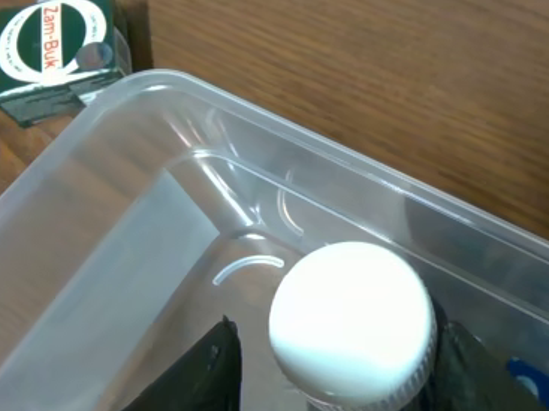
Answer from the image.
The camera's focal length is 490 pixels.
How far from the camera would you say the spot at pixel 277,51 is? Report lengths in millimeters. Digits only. 259
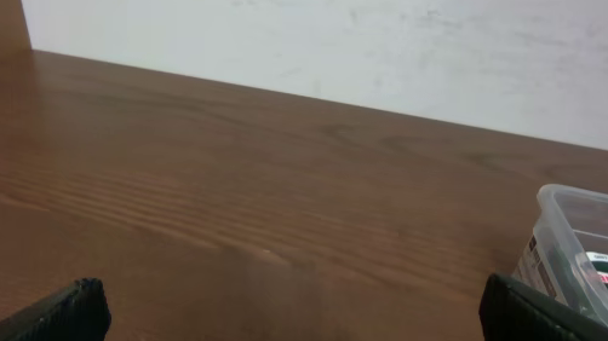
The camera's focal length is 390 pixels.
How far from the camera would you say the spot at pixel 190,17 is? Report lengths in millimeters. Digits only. 583
